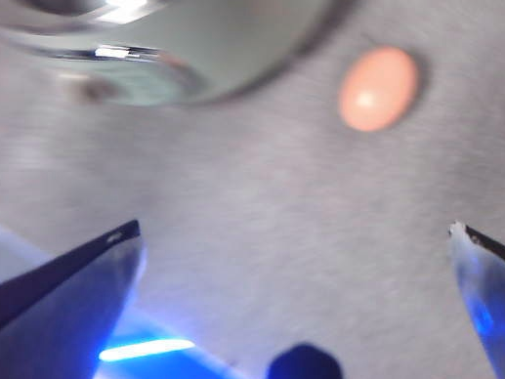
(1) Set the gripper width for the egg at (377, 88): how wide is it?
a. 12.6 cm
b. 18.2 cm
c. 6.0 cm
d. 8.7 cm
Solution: c
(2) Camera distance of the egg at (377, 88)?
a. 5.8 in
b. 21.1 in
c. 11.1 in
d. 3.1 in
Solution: c
